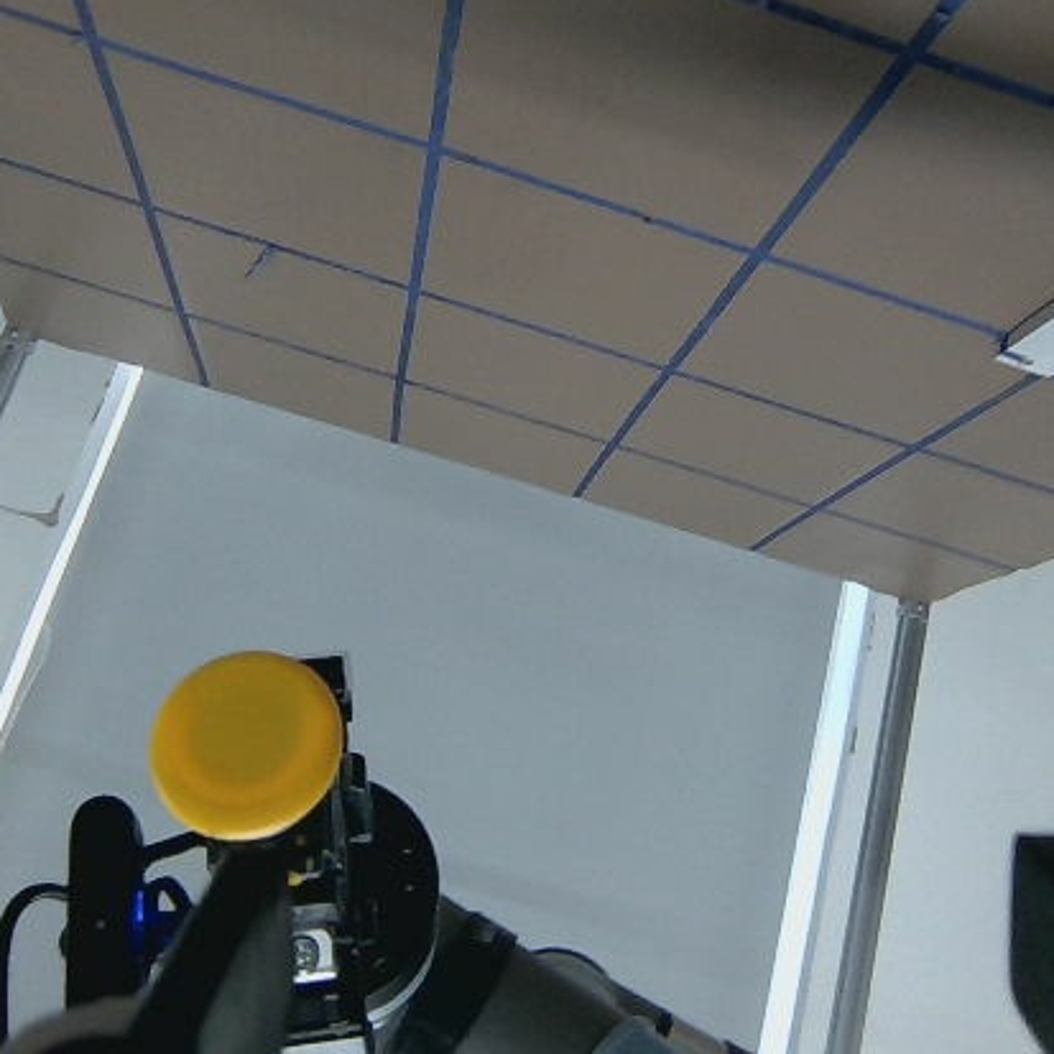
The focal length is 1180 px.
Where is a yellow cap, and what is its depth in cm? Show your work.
Position in the image: (248, 746)
Edges: (177, 815), (318, 674)
Span in the image = sqrt((318 - 177)^2 + (815 - 674)^2) = 199 px
Actual span ≈ 4.4 cm
Distance = focal length * actual span / span in the image = 1180 * 4.4 / 199 = 26.1 cm
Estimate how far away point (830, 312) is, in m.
0.896
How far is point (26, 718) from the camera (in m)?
2.406
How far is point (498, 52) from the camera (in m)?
0.702
